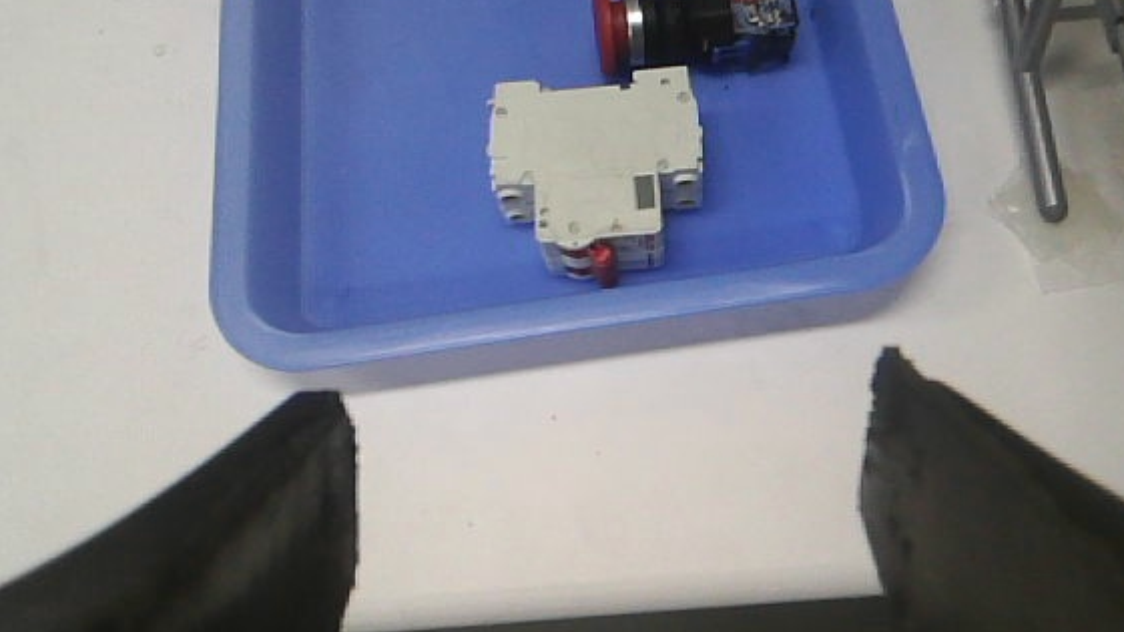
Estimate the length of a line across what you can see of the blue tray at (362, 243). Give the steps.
Physical size ≈ 26.3 cm
Edge pixels: (221, 76), (910, 76)
Size in the image = 910 − 221 = 689 px
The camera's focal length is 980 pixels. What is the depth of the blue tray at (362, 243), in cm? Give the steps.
Distance = focal length × physical size ÷ size in the image = 980 × 26.3 ÷ 689 = 37.4 cm
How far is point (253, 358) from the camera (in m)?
0.34
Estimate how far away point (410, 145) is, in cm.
39.8
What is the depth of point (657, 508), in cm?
33.7
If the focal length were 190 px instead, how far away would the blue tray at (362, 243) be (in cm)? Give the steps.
Distance = focal length × physical size ÷ size in the image = 190 × 26.3 ÷ 689 = 7.3 cm
